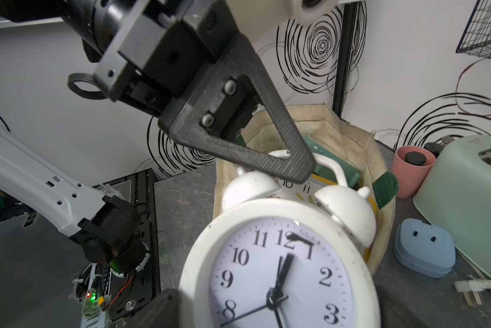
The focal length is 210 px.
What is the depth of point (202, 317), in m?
0.09
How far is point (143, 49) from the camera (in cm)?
9.5
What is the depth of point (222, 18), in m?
0.10
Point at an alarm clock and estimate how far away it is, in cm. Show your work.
Position in the image: (277, 293)
Endpoints: (186, 259), (362, 259)
Size in pixels = 362 - 186 = 176 px
Physical size ≈ 7.6 cm
Distance from the camera = focal length · physical size / size in pixels = 210 · 7.6 / 176 = 9.1 cm
